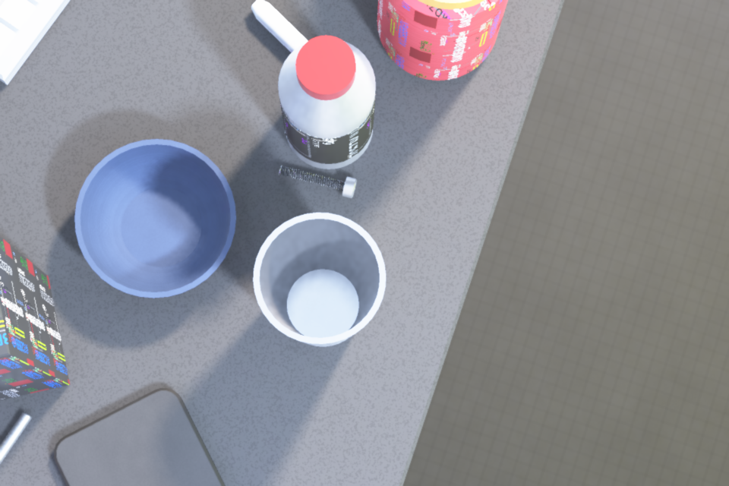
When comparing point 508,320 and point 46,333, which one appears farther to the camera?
point 508,320

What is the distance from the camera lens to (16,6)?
1.003 meters

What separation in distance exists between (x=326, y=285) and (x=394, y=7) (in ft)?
0.553

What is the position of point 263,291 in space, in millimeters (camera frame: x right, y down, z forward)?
(-51, 24, 894)

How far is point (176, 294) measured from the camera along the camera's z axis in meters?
0.960

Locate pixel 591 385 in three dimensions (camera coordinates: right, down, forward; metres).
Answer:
(0.219, 0.138, 1.711)

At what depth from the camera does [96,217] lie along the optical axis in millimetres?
984

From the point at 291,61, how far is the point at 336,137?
4.8 cm

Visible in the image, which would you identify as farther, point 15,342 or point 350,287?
point 350,287

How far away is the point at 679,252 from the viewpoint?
1732 millimetres

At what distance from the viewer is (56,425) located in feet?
3.224

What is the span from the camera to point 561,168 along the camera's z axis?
1.744 meters

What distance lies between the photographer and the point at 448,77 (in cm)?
100.5

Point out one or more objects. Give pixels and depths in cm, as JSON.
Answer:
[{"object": "plug", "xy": [278, 25], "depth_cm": 100.7}, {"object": "cup", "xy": [319, 279], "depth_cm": 99.3}]

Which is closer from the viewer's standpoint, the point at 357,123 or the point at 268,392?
the point at 357,123

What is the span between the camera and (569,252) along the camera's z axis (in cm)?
173.1

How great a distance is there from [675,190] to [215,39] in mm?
825

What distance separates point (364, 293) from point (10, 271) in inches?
7.77
